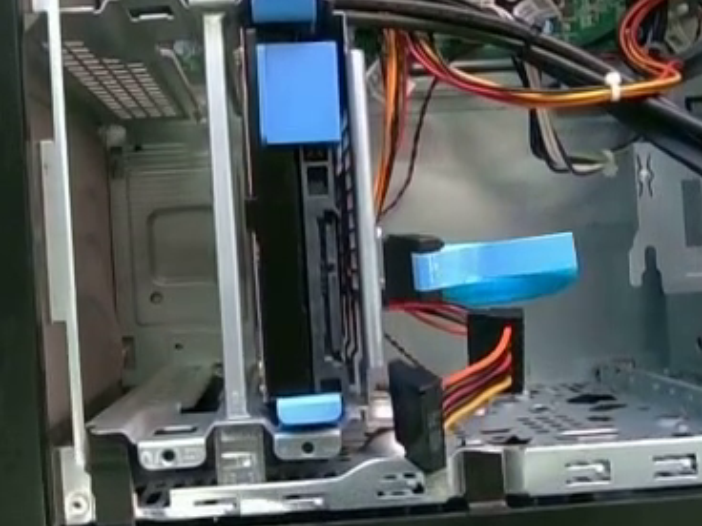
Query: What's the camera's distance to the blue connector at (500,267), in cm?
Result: 16
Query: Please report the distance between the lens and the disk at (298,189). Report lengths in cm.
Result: 20
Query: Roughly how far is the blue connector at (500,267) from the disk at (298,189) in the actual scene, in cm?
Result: 6
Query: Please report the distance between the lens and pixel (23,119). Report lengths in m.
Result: 0.17
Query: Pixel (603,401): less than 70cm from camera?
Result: yes
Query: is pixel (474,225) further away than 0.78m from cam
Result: no
